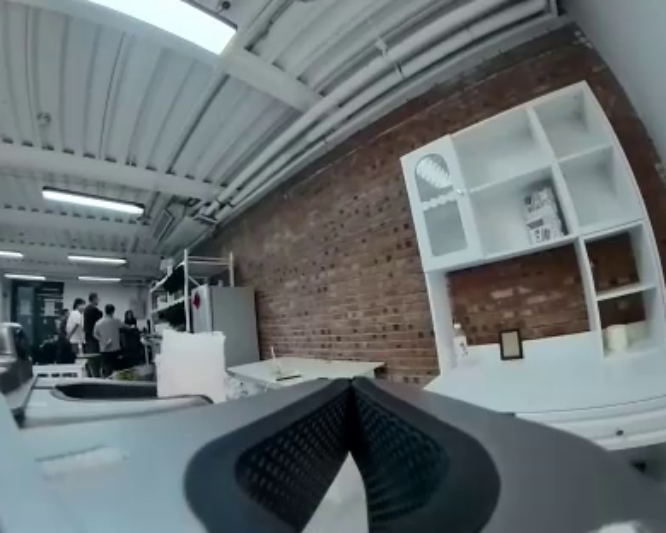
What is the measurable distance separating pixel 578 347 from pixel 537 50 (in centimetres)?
166.0

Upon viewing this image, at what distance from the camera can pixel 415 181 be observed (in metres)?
1.23

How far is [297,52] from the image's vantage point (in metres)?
1.49

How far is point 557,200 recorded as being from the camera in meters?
0.88

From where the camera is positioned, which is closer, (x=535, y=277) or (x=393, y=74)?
(x=535, y=277)

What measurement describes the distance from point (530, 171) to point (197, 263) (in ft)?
10.74

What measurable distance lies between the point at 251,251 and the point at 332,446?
3075 mm

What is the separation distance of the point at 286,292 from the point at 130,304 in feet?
17.89

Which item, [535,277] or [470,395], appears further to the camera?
[535,277]

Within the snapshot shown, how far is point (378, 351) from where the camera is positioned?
173.1cm

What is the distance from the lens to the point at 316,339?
2163 mm

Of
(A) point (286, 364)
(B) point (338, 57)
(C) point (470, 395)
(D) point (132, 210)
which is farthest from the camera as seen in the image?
(D) point (132, 210)

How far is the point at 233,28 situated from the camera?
93.6 cm

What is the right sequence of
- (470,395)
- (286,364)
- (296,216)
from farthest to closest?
(296,216)
(286,364)
(470,395)

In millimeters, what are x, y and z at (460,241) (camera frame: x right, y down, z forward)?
(572, -108, 1071)

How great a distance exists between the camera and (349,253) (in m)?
1.95

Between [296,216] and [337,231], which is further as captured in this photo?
[296,216]

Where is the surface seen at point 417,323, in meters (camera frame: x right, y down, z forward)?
(0.524, 0.362, 1.539)

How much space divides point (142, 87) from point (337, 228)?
1.94 meters

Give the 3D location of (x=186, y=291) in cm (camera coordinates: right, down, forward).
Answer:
(-164.9, 29.2, 272.5)

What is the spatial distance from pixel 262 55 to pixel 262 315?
7.931 ft

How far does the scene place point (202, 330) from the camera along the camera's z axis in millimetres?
2474

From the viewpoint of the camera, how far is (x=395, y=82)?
4.580 feet
